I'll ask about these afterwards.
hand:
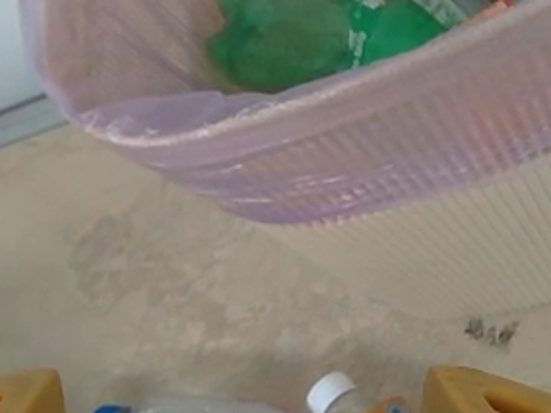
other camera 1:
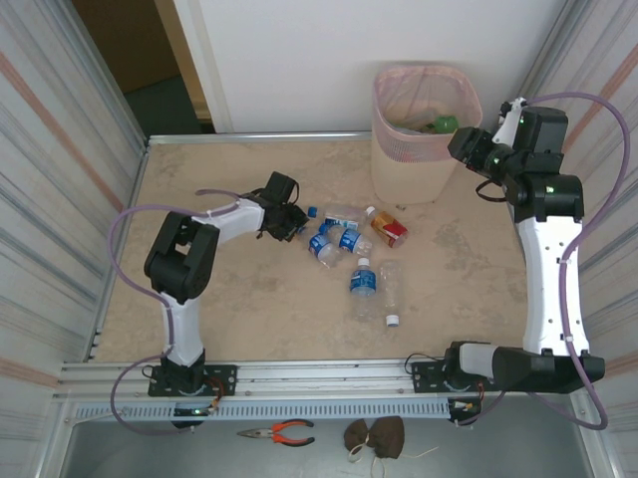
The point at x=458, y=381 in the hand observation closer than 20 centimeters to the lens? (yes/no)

Yes.

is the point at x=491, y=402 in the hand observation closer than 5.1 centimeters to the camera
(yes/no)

No.

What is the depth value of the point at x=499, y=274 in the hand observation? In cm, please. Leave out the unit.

40.2

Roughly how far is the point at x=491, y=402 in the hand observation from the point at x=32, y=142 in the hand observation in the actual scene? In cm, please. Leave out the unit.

72.2

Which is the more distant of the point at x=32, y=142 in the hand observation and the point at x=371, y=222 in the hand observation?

point at x=32, y=142 in the hand observation

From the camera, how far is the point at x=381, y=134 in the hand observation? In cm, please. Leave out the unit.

24.2

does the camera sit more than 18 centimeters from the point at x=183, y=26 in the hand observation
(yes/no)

Yes.

